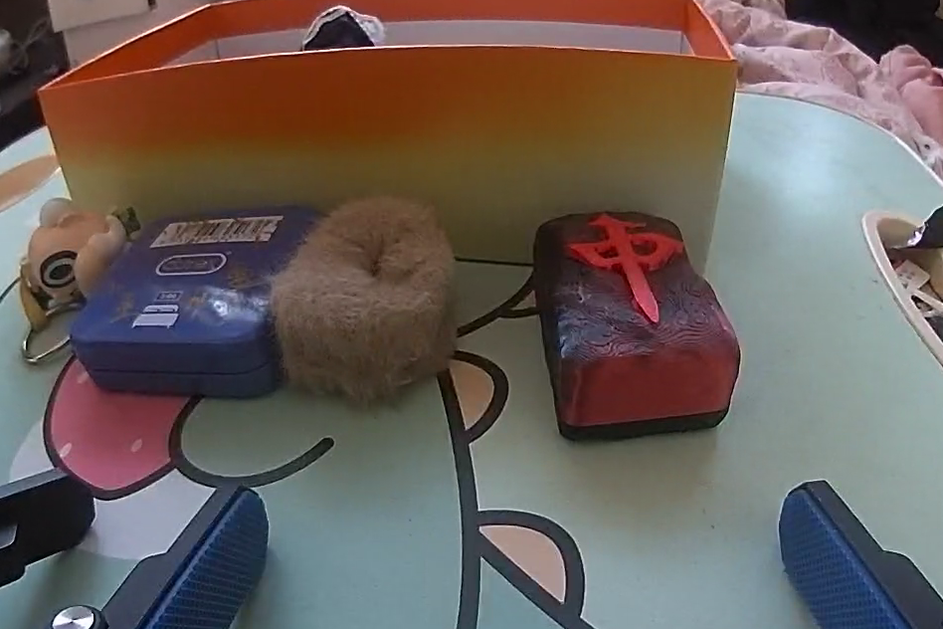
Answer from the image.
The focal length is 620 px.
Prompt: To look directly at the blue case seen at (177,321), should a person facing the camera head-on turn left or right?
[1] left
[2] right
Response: 2

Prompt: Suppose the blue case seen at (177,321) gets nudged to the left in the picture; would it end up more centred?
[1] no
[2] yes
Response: 1

